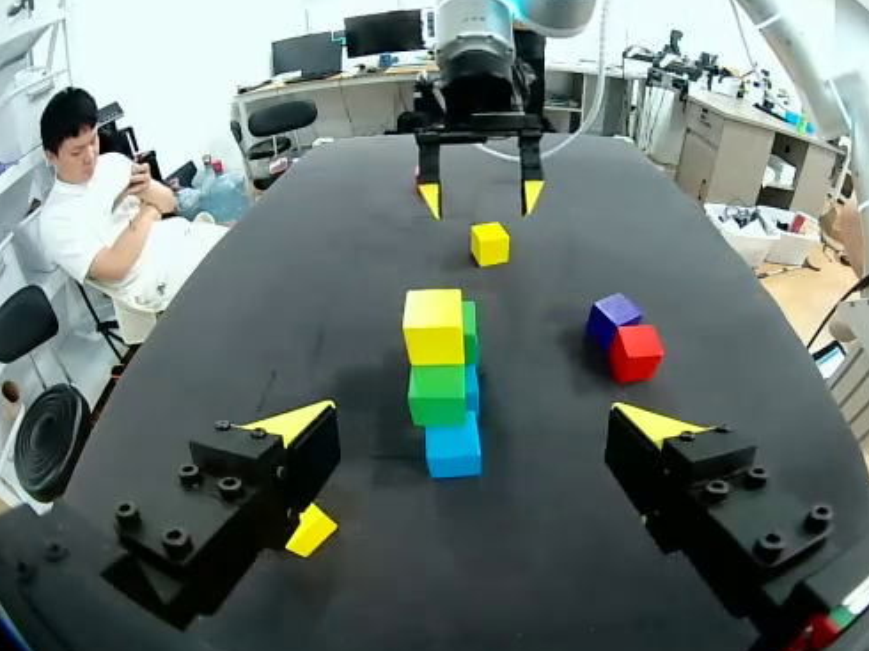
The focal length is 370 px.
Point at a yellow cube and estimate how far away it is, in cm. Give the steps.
Pixel: (431, 313)
Edge pixels: (433, 290), (433, 364)
Apparent size = 364 - 290 = 74 px
Physical size: about 4.1 cm
Distance = focal length * physical size / apparent size = 370 * 4.1 / 74 = 20.5 cm
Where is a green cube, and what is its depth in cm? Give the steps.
Pixel: (437, 392)
Edge pixels: (408, 396), (465, 396)
Apparent size = 465 - 408 = 57 px
Physical size: about 3.0 cm
Distance = focal length * physical size / apparent size = 370 * 3.0 / 57 = 19.5 cm
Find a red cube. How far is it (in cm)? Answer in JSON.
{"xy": [637, 348], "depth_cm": 24.5}
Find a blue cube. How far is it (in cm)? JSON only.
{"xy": [451, 446], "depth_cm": 19.2}
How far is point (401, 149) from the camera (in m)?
0.68
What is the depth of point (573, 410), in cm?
24.1
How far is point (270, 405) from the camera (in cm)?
23.8
